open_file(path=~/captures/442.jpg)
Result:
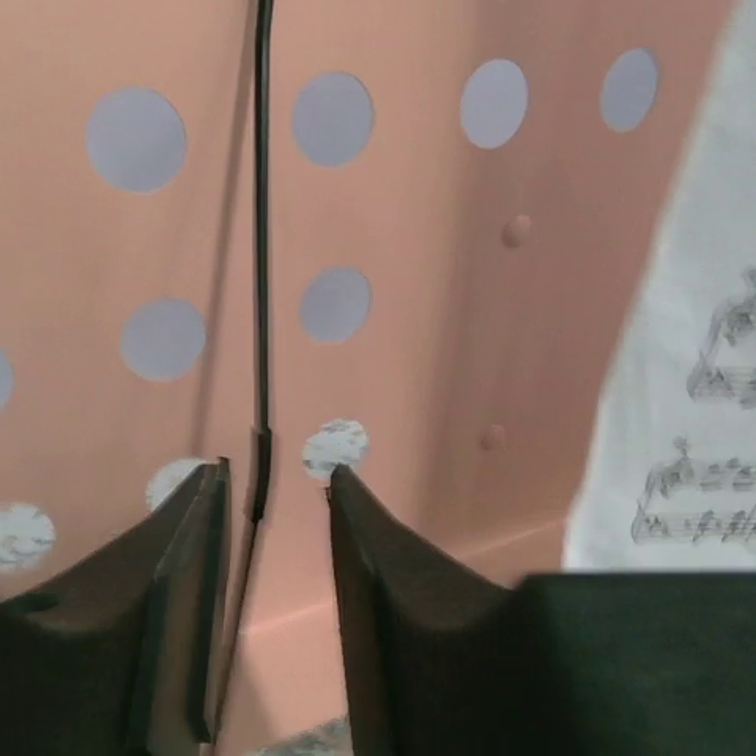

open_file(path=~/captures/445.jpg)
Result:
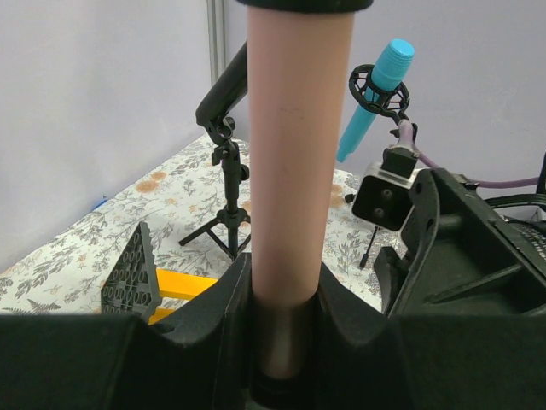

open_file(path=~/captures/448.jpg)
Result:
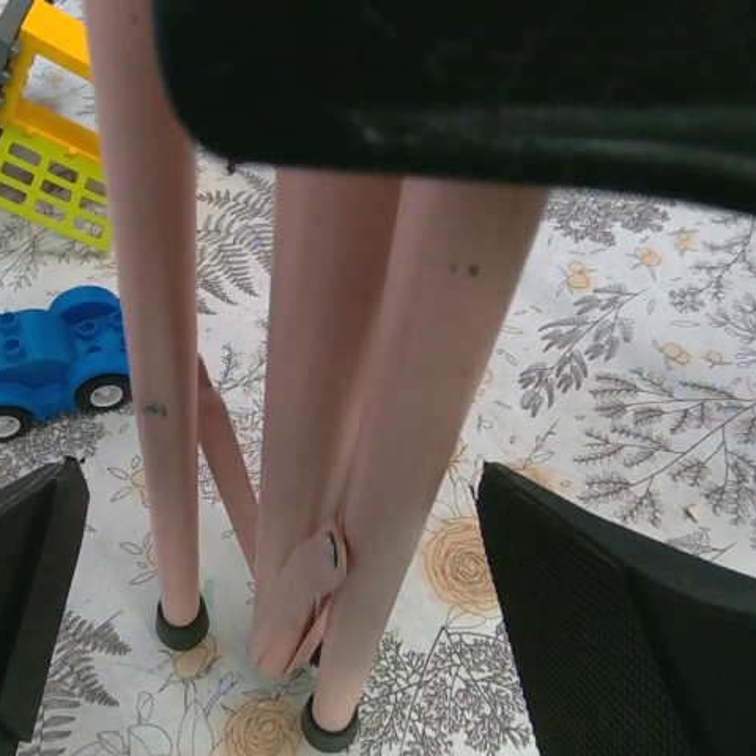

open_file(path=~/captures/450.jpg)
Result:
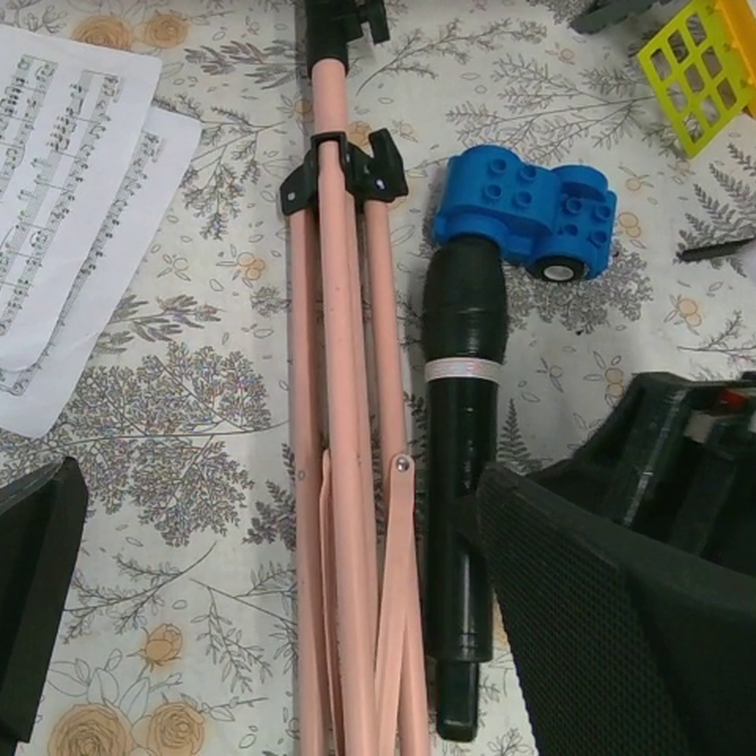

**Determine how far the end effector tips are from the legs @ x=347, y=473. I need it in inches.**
6.3

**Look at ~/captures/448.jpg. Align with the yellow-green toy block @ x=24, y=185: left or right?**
left

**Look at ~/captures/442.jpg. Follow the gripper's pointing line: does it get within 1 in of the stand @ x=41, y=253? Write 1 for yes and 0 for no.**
0

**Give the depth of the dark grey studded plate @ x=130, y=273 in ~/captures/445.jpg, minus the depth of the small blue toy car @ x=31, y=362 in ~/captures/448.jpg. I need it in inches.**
5.2

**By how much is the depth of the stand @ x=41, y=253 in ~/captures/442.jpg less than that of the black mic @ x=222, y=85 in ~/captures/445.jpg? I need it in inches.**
10.4

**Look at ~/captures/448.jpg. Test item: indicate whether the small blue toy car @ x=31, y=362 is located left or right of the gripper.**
left

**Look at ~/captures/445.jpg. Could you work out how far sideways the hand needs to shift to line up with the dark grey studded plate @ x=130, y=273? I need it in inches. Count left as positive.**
7.1

